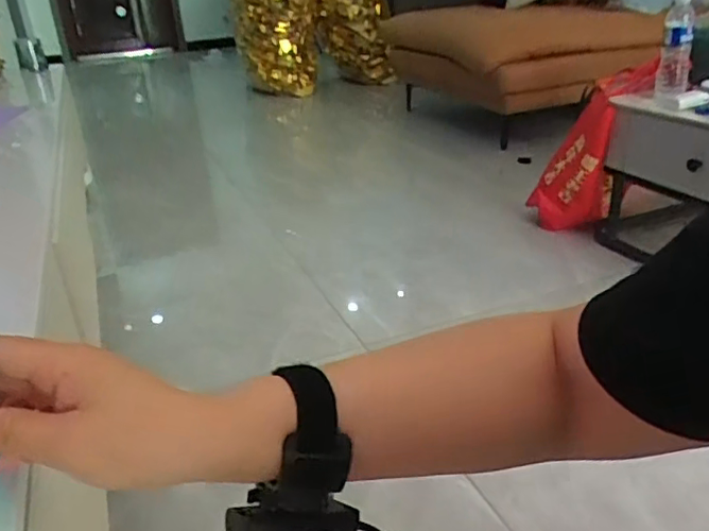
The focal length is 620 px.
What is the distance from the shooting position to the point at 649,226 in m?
1.630

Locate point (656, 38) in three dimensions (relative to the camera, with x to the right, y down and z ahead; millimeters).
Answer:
(1146, -860, 2352)

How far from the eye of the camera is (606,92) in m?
1.457

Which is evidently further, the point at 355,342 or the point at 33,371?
the point at 355,342

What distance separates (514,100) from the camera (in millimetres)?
2256

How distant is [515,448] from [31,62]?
1814mm

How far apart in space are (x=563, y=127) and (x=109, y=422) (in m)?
2.348

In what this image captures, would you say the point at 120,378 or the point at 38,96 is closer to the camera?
the point at 120,378

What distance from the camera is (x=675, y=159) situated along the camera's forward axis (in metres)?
1.266

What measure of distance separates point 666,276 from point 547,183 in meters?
1.372

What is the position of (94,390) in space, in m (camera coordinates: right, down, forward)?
(-0.119, 0.057, 0.283)

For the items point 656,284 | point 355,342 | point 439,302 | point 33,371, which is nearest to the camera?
point 33,371

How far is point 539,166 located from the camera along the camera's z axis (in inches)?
89.24

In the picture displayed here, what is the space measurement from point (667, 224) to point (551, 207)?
30.7 cm

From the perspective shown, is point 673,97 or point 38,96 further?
point 38,96

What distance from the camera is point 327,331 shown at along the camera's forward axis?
4.028 ft

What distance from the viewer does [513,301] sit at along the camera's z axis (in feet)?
4.590

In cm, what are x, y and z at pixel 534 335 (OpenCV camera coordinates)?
(10.5, 4.1, 36.2)

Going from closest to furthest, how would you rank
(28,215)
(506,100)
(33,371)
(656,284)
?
(33,371), (656,284), (28,215), (506,100)

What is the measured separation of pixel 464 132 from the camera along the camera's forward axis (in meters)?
2.285

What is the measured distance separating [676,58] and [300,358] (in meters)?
1.035

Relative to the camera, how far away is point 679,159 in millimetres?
1261

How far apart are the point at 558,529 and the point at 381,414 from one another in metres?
0.600
